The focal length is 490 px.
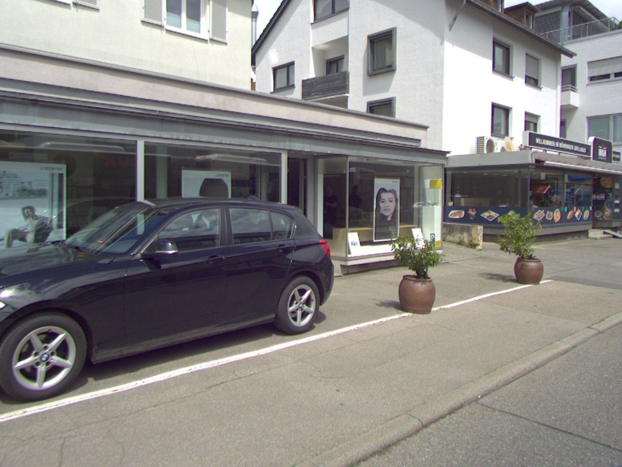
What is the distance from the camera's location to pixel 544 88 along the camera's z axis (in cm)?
2484

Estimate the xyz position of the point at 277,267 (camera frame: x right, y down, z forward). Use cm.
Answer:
(-35, 33, 489)

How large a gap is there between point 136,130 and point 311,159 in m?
4.18

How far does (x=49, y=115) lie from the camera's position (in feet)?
17.2

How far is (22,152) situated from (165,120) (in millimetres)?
6312

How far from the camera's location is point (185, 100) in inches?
286

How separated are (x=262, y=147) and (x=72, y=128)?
2.93 m

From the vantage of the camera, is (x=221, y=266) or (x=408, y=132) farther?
(x=408, y=132)

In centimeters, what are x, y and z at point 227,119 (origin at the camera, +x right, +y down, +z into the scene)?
(-139, -182, 791)

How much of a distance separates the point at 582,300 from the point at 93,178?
10.6 metres

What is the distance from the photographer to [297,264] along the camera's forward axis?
5.23 metres

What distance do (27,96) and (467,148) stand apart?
56.4 feet

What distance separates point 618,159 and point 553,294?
67.3 ft

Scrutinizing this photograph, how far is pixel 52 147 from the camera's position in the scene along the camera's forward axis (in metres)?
9.71

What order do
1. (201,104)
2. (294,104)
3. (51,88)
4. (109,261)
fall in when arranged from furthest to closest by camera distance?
(294,104) → (201,104) → (51,88) → (109,261)

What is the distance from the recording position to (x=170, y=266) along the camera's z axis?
409cm

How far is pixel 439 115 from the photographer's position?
18.4m

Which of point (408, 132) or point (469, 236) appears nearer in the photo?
point (408, 132)

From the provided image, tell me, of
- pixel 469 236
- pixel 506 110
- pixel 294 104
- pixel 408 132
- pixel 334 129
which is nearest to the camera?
pixel 294 104

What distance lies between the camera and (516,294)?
8.06 m

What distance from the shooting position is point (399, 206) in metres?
12.6

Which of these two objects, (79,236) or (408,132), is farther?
(408,132)

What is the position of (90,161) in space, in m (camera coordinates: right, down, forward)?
(-5.58, -1.75, 11.73)
